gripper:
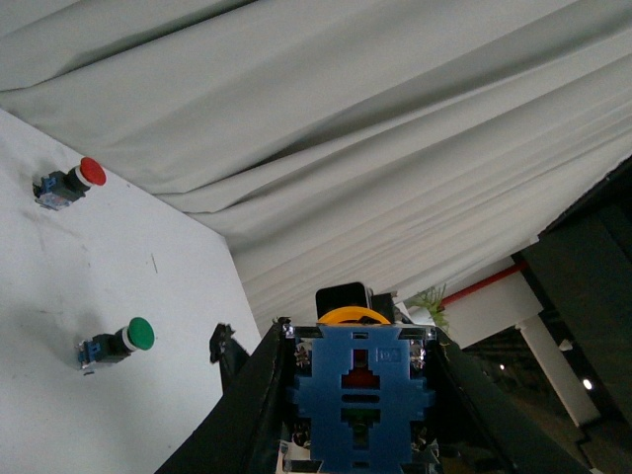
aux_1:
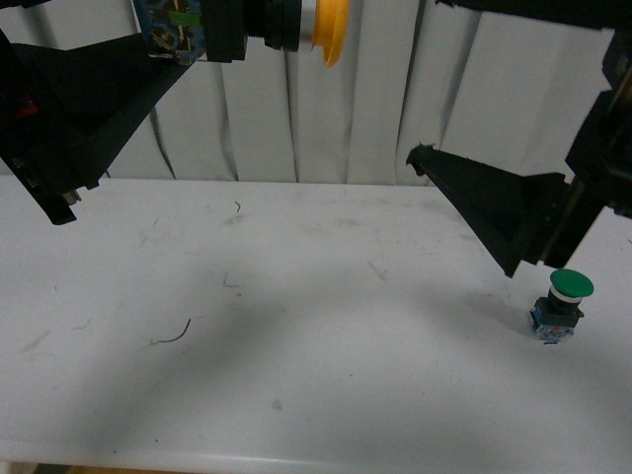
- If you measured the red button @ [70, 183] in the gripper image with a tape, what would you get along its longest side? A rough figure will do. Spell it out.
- Eight centimetres
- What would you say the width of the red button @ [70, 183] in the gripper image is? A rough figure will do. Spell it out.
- Four centimetres
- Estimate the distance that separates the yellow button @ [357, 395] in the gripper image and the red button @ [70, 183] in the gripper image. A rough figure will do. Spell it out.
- Fifty-one centimetres
